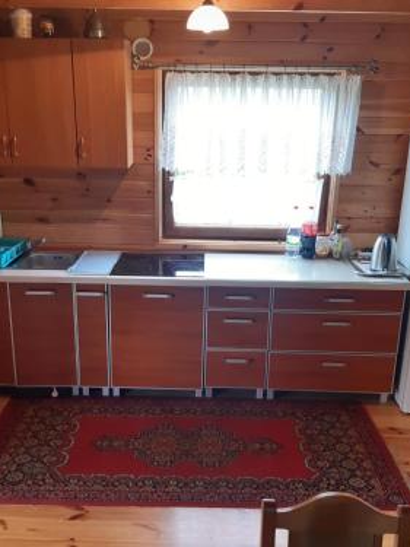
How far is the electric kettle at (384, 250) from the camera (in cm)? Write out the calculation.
Opposite edges: (383, 233), (383, 273)
Actual size ≈ 22.9 cm
Size in the image = 273 - 233 = 40 px
Focal length ≈ 570 px
Depth = focal length × actual size / size in the image = 570 × 22.9 / 40 = 326.3 cm
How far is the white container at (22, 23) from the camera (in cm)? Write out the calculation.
Opposite edges: (21, 8), (21, 38)
Actual size ≈ 16.8 cm
Size in the image = 38 - 8 = 30 px
Depth = focal length × actual size / size in the image = 570 × 16.8 / 30 = 319.2 cm
